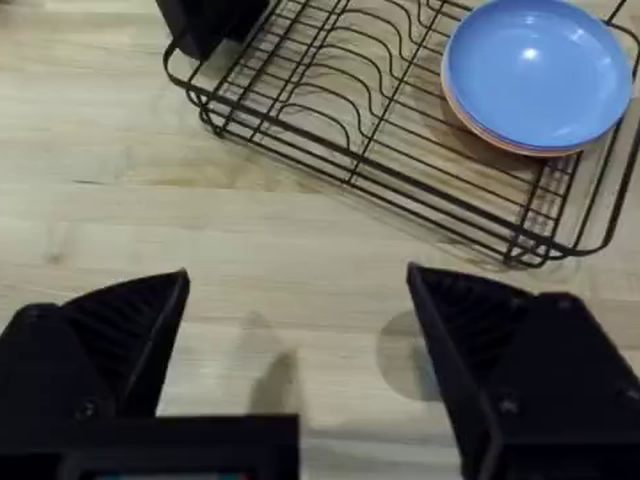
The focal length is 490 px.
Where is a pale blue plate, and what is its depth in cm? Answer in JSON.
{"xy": [540, 70], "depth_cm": 49.9}
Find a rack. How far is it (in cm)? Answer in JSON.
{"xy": [392, 120], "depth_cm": 51.7}
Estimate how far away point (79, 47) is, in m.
0.56
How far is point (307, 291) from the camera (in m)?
0.45
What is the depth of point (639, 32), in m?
0.56
